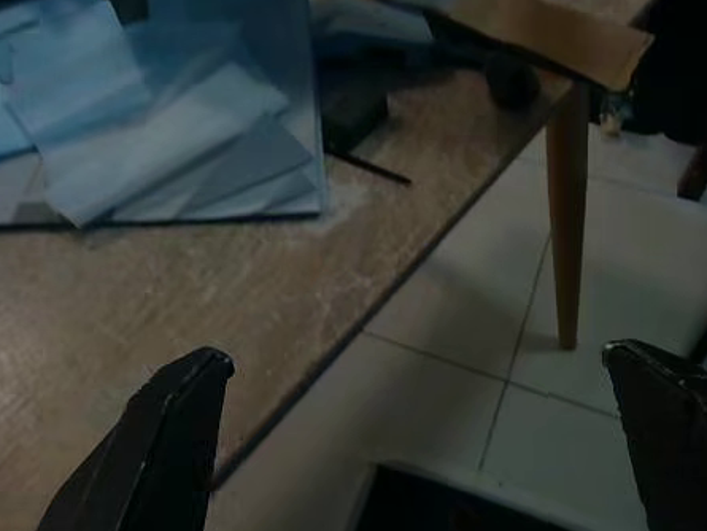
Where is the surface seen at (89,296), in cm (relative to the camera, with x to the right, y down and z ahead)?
(-8.3, 1.0, 20.7)

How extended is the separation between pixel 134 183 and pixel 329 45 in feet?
0.359

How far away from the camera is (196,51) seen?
0.259 m

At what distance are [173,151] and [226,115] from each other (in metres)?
0.025

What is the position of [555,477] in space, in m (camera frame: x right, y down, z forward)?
(0.265, 0.278, 0.852)

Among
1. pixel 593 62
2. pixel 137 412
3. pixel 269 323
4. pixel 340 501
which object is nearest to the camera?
pixel 137 412

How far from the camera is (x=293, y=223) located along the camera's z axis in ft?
0.756

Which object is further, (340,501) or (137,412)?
(340,501)

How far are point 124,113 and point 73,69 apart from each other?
1.13 inches

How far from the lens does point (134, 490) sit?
0.072 m

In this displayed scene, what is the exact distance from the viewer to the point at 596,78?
0.944 feet

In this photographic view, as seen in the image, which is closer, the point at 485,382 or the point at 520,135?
the point at 520,135

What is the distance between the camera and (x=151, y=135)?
0.238 meters

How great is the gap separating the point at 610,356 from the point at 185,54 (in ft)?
0.691

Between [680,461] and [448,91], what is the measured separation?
0.734ft

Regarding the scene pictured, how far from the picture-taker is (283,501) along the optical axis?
846 millimetres

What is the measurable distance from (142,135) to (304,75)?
0.068 m

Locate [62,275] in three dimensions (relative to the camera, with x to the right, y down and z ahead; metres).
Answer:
(-0.095, 0.003, 0.212)

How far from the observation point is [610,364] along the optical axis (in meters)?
0.108

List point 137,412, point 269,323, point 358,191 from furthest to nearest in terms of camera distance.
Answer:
point 358,191 > point 269,323 > point 137,412

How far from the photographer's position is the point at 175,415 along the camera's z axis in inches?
3.36

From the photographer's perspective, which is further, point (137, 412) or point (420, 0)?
point (420, 0)

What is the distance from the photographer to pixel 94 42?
255 millimetres
